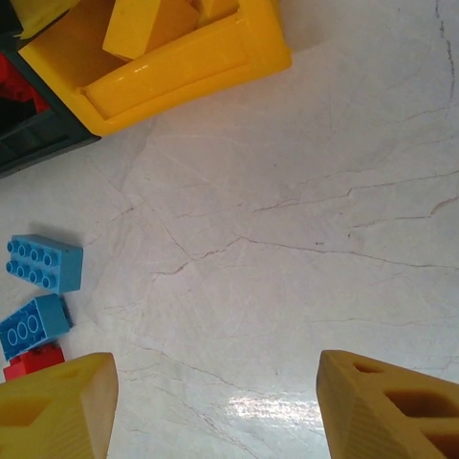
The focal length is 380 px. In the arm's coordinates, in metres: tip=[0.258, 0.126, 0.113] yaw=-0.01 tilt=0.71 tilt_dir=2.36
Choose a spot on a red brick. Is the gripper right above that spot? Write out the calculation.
Red brick: pixel (32, 361)
Where the gripper would land: (329, 304)
Gap right in the image: about -0.210 m
Gap up in the image: about -0.056 m
Image right, in the arm's axes = (cos(yaw), sin(yaw)) = (cos(-0.01), sin(-0.01)) = (1.000, -0.010)
Image up, in the arm's axes = (-sin(yaw), cos(yaw)) = (0.010, 1.000)
Move = gap right * image right + gap up * image up = -0.210 * (1.000, -0.010) + (-0.056) * (0.010, 1.000) = (-0.211, -0.054) m
Goal = tip + move = (0.258, 0.126) + (-0.211, -0.054) = (0.047, 0.072) m
Distance to move = sqrt((-0.211)^2 + (-0.054)^2) = 0.218 m
Lined up (within 0.02 m)? 0.218 >= 0.02, so no
